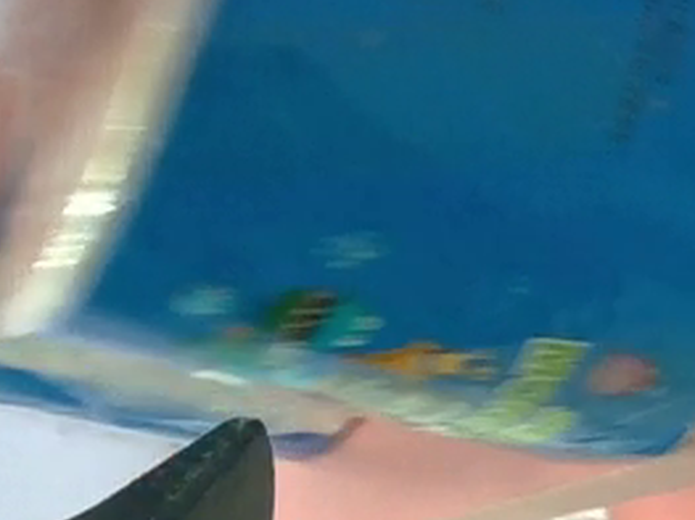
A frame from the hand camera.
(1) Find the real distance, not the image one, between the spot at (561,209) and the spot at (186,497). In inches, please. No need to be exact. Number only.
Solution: 2
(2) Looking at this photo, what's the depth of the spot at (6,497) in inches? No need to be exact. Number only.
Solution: 38
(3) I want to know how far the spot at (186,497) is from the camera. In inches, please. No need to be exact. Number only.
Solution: 5
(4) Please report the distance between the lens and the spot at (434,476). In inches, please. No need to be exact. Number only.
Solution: 10
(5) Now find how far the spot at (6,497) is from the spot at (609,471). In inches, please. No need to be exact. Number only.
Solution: 33
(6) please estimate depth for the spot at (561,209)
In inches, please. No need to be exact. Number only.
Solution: 6
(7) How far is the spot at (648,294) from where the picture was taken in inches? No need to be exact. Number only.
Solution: 6
